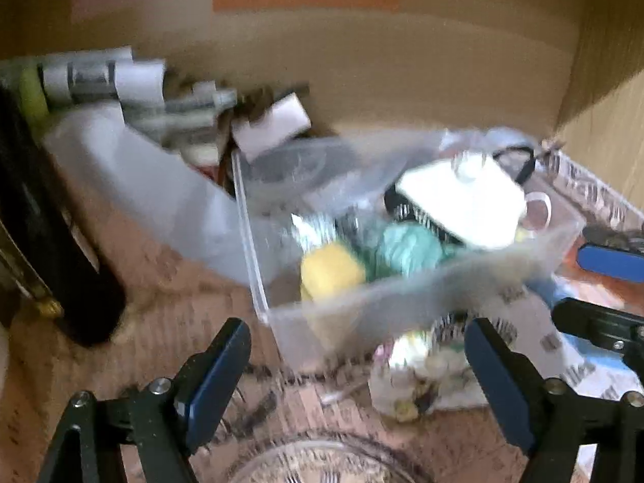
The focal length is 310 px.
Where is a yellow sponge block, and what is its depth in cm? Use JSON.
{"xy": [331, 269], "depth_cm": 16.9}
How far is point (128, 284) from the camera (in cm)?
21.1
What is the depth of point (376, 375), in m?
0.177
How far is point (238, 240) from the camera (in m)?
0.259
